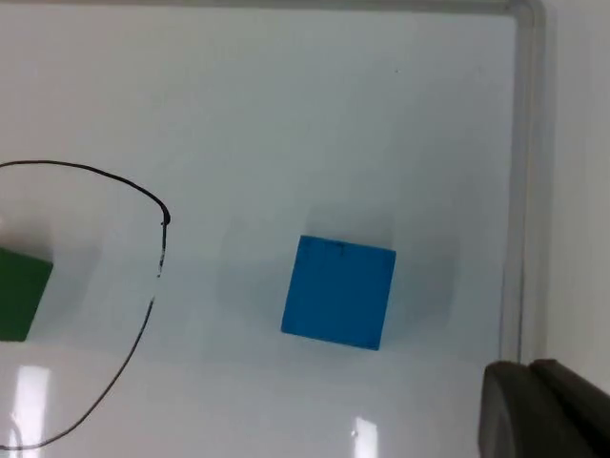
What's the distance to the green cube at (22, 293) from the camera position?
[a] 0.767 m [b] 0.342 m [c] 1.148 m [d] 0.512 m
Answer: [b] 0.342 m
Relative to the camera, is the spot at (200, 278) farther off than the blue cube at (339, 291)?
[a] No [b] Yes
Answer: [b] Yes
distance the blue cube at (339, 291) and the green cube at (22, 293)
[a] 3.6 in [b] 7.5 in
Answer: [b] 7.5 in
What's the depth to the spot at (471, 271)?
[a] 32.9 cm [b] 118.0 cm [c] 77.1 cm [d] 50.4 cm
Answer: [a] 32.9 cm
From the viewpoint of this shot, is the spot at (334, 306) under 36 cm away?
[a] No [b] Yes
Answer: [b] Yes
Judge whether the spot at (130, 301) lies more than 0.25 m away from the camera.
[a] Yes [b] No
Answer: [a] Yes
